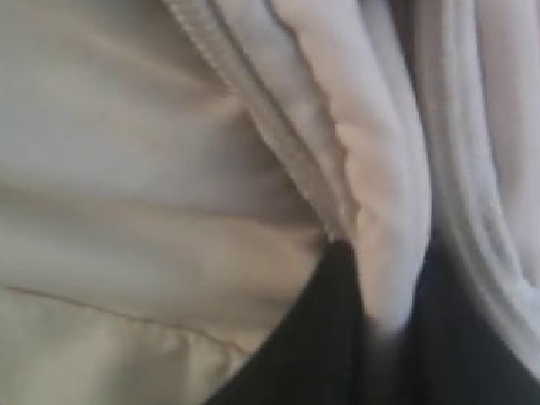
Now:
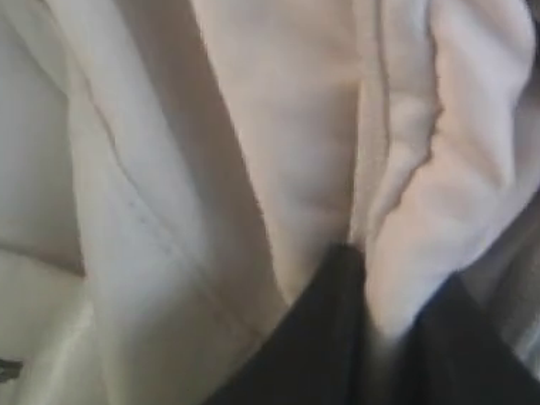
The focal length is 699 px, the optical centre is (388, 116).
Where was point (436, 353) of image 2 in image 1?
on the gripper
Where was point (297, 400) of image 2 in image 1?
on the gripper
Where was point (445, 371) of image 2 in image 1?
on the gripper
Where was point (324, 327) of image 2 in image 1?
on the gripper
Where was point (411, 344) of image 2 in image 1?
on the gripper
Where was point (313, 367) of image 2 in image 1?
on the gripper
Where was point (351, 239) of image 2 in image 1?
moved
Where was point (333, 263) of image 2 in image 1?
on the gripper
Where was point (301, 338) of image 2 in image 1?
on the gripper
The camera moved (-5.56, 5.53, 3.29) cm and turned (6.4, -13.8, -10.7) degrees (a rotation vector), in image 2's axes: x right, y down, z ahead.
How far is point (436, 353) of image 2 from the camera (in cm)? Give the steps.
Match in image 1: it moves with the camera, so can't triangulate
Depth by eye: about 8.3 cm
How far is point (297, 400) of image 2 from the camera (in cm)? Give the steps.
Match in image 1: it moves with the camera, so can't triangulate
Depth by eye: about 7.2 cm
